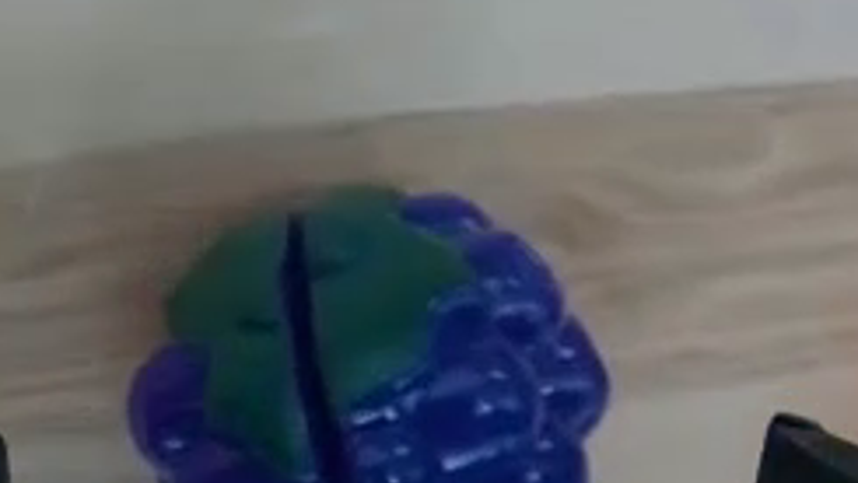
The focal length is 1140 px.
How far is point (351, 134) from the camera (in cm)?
14.0
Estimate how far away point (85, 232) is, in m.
0.134
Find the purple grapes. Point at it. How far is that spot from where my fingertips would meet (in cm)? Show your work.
Where the fingertips would meet: at (375, 480), depth ≈ 11.0 cm
Purple grapes: at (362, 470), depth ≈ 10.2 cm
Forward = object depth - fingertip depth = 10.2 - 11.0 = -0.8 cm
Right of the fingertips ≈ -0.2 cm
Down from the fingertips ≈ -0.2 cm
Distance = √(forward² + right² + down²) = √((-0.8)² + (-0.2)² + (-0.2)²) = 0.8 cm
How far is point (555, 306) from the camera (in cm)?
11.3
